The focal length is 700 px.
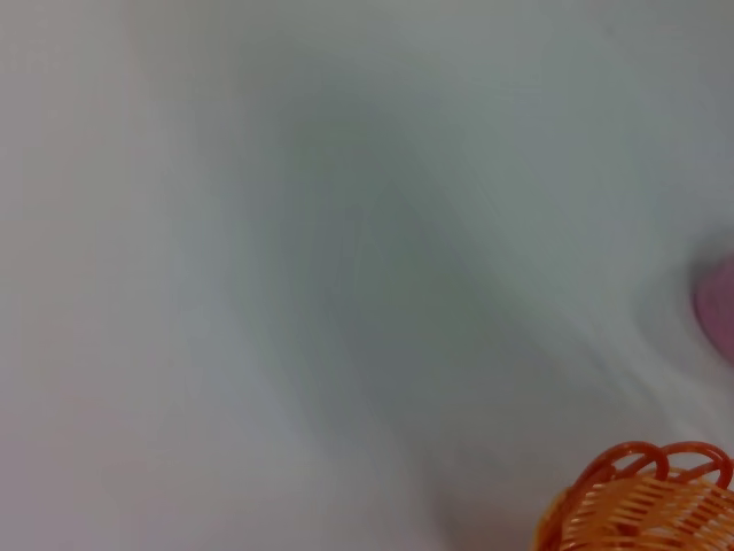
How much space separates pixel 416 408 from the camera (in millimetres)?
287

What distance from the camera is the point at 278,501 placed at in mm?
258

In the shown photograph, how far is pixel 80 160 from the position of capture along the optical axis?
28.8 cm

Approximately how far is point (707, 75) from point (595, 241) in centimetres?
15.2

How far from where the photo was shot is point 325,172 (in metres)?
0.318

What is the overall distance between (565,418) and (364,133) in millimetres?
158

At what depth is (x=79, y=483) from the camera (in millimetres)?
242

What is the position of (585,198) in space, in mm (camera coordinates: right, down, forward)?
(114, -41, 354)

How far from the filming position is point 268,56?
0.333 m

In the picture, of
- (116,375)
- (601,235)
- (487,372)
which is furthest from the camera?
(601,235)

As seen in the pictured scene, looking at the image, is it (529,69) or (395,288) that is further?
(529,69)

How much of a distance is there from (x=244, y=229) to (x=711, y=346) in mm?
228

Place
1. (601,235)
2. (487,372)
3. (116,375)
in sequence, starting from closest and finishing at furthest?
(116,375)
(487,372)
(601,235)

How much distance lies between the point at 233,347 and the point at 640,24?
0.312 meters

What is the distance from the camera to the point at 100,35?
1.027ft

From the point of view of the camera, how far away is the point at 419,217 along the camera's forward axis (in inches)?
12.69

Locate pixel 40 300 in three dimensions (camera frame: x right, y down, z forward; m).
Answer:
(-0.118, 0.008, 0.262)

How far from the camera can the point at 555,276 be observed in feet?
1.087

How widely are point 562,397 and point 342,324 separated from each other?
10.3 cm

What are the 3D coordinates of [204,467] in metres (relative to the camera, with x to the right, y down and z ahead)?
(-0.056, 0.069, 0.255)

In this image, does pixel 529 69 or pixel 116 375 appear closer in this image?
pixel 116 375

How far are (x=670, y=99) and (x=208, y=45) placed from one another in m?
0.256
